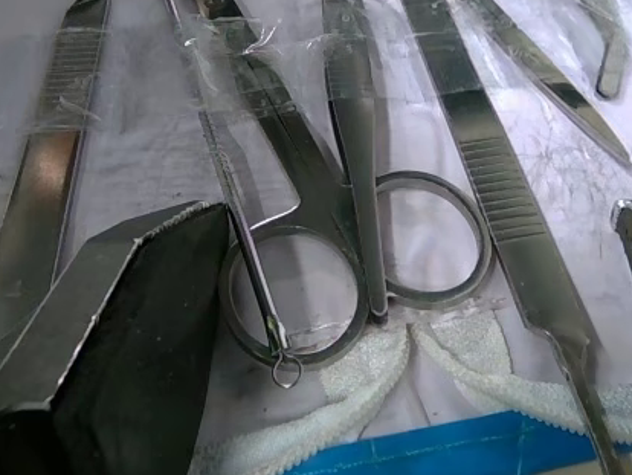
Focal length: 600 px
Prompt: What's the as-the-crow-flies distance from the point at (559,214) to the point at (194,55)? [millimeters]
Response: 84 mm

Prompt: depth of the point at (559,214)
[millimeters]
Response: 111 mm

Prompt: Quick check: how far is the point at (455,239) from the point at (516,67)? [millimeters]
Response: 51 mm

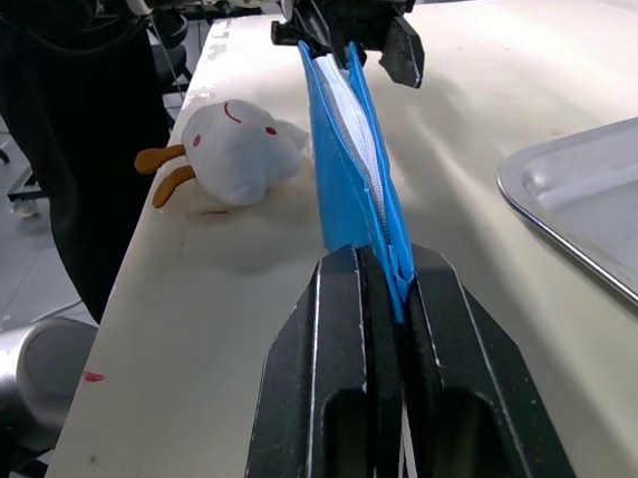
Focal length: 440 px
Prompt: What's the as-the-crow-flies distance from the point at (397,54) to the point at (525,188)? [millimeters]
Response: 110 mm

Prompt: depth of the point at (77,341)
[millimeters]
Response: 357 mm

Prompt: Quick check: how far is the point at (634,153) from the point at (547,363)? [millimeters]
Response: 177 mm

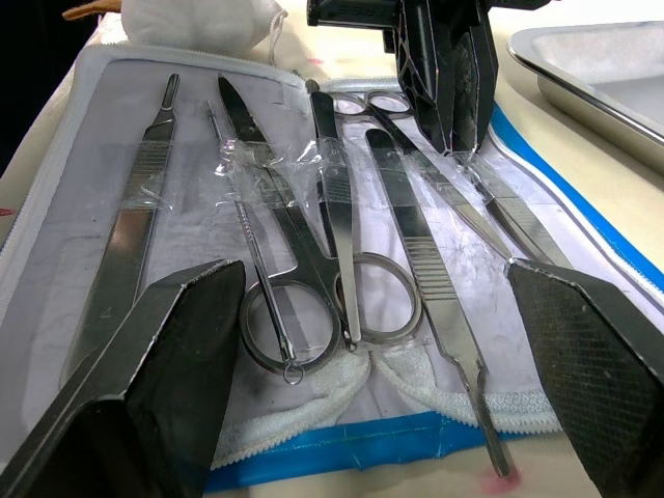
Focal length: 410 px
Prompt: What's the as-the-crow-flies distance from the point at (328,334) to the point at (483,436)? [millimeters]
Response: 41 mm

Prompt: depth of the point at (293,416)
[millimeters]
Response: 86 mm

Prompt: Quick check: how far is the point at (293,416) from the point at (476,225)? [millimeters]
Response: 84 mm

